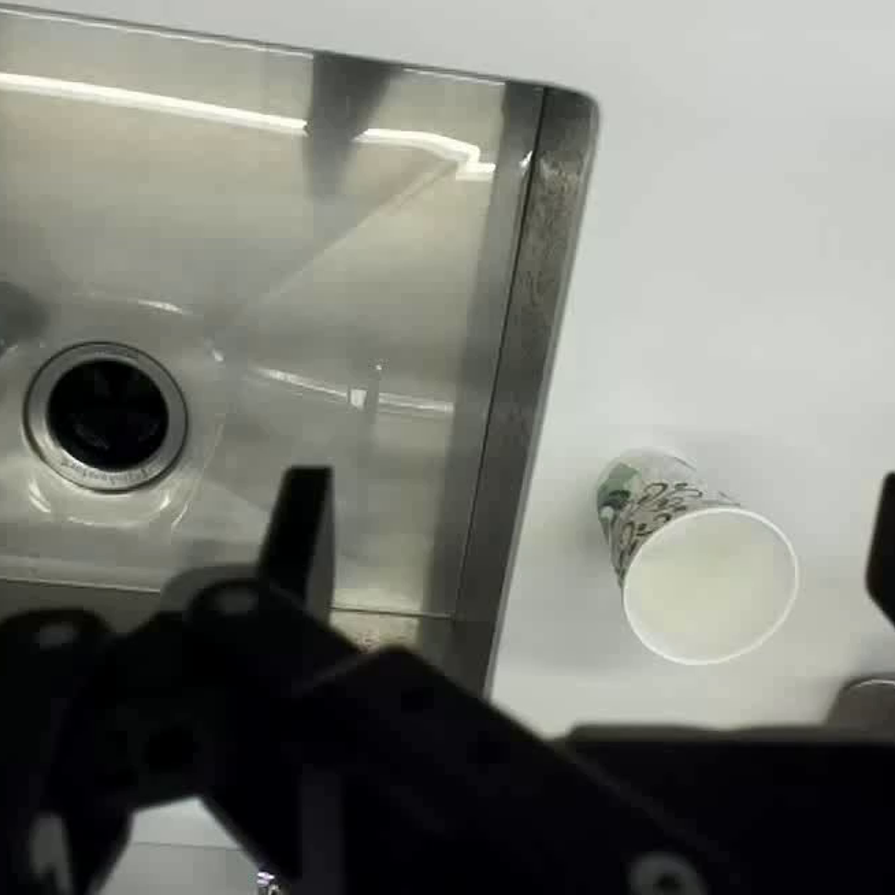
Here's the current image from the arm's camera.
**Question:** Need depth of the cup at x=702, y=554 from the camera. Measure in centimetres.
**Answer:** Roughly 50.0 centimetres.

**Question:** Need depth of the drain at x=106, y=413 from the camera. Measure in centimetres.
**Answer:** Roughly 73.4 centimetres.

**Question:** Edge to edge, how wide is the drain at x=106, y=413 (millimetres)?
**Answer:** Roughly 114 millimetres.

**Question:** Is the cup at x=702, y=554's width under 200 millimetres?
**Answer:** Yes.

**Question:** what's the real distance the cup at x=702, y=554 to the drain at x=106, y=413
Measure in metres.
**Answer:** Roughly 0.441 metres.

